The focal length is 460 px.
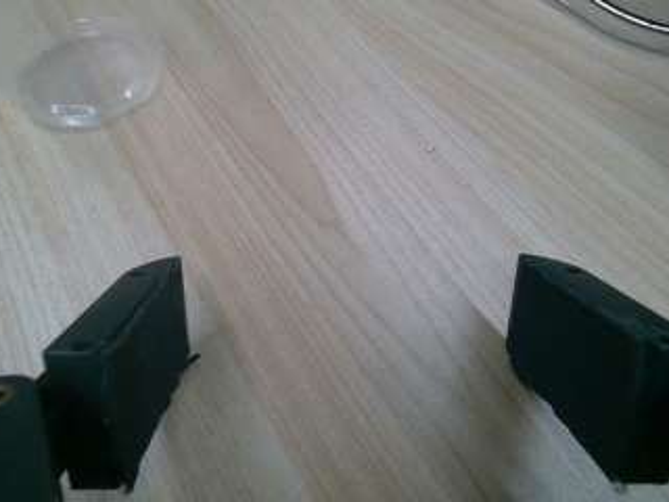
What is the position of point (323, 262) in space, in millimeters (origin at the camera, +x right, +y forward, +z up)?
(-3, 114, -3)

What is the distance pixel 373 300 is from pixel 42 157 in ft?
0.339

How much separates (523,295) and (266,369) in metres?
0.055

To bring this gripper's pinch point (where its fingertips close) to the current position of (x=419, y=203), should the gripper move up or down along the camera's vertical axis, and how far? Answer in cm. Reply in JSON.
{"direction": "up", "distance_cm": 1.9}

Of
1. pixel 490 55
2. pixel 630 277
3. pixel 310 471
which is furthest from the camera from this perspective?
pixel 490 55

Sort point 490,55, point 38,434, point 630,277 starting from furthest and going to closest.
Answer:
point 490,55
point 630,277
point 38,434

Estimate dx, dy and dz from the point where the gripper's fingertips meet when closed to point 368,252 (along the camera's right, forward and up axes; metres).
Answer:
(0.006, 0.003, 0.006)

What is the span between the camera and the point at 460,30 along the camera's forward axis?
163 millimetres

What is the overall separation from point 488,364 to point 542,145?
71 mm

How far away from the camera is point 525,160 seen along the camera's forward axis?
13.4cm

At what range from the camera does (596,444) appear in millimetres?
70

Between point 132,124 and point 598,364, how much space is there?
0.132 meters

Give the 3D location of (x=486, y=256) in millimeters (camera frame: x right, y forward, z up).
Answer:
(38, 117, -1)

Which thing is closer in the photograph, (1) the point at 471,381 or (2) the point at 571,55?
(1) the point at 471,381

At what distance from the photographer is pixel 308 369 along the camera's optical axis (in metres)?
0.100

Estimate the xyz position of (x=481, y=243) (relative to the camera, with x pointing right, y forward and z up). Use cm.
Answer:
(3.8, 11.9, 0.2)

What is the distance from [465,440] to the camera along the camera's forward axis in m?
0.095

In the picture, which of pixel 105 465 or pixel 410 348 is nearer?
pixel 105 465

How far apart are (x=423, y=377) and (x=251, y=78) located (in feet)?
0.349

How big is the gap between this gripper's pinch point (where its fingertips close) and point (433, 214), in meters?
0.030

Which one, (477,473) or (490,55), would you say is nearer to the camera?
(477,473)

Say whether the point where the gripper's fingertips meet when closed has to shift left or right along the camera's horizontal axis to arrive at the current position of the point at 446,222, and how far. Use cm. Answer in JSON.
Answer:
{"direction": "right", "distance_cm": 2.7}

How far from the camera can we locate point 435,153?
133mm

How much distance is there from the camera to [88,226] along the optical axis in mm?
116

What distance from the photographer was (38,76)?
0.466 ft

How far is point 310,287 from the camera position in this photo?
11.0 centimetres

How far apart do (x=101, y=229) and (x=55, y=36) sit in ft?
0.281
